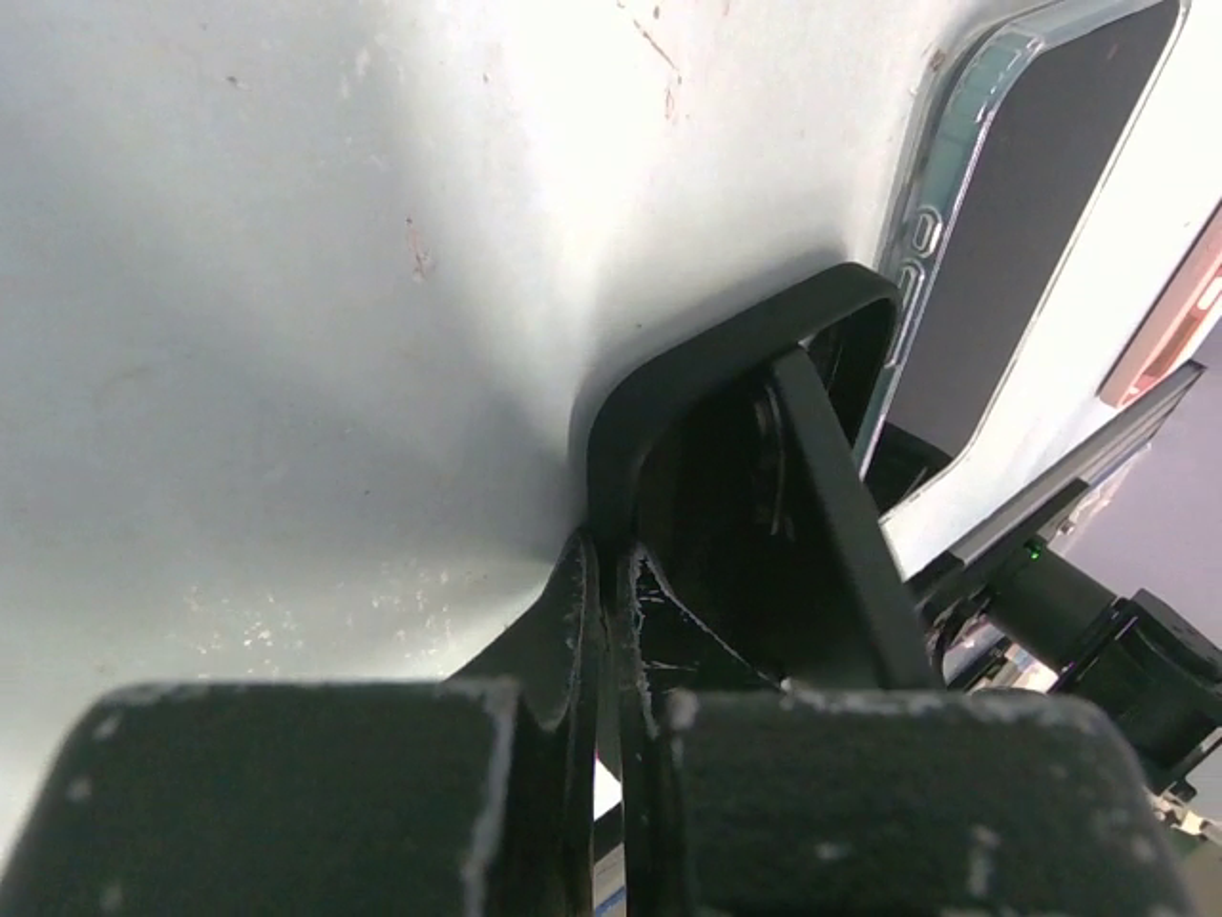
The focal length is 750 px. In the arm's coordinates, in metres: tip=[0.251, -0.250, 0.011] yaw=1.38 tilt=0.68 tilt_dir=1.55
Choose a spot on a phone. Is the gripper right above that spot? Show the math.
Phone: pixel (1028, 128)
Where the gripper would land: (593, 538)
Offset right in the image ≈ 0.099 m
Offset up in the image ≈ 0.062 m
Image right, in the arm's axes = (cos(yaw), sin(yaw)) = (cos(1.38), sin(1.38)) = (0.190, 0.982)
Image up, in the arm's axes = (-sin(yaw), cos(yaw)) = (-0.982, 0.190)
Move = offset right · image right + offset up · image up = 0.099 · (0.190, 0.982) + 0.062 · (-0.982, 0.190) = (-0.042, 0.109) m
New position = tip + move = (0.251, -0.250) + (-0.042, 0.109) = (0.209, -0.141) m
Length of the move = √((-0.042)² + 0.109²) = 0.117 m
Lined up (within 0.02 m)? 0.117 ≥ 0.02, so no
